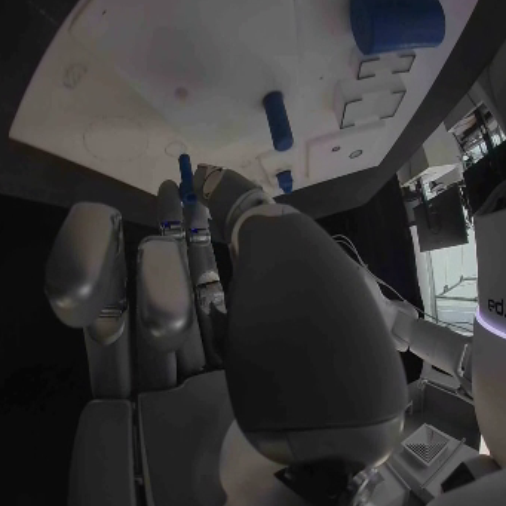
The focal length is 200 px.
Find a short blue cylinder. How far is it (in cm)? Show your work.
Location: (281, 129)
Opposite edges: (271, 92), (285, 150)
Size in the image = √((285 − 271)² + (150 − 92)²) = 60 px
Actual size ≈ 4.0 cm
Distance = focal length × actual size ÷ size in the image = 200 × 4.0 ÷ 60 = 13.3 cm
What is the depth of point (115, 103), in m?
0.12
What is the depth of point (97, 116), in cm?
12.1
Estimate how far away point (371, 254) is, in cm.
121.6
